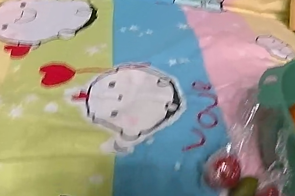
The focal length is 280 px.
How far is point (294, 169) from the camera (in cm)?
21.1
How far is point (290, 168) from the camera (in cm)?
21.6
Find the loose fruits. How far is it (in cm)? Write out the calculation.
Pixel: (238, 189)
Endpoints: (228, 189), (257, 189)
Span in the image = 257 − 228 = 29 px
True span ≈ 2.5 cm
Depth = focal length × true span / span in the image = 280 × 2.5 / 29 = 24.1 cm
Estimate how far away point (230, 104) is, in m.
0.319
